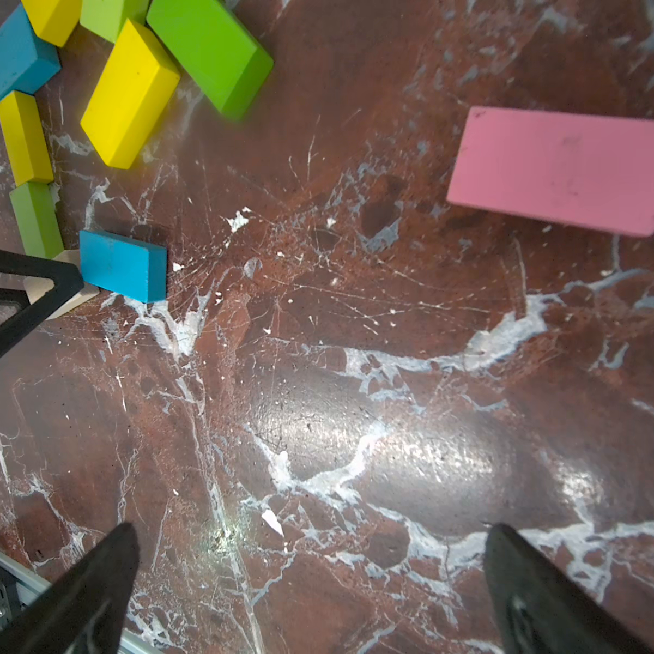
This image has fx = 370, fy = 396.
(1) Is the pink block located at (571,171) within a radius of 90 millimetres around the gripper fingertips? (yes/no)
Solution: no
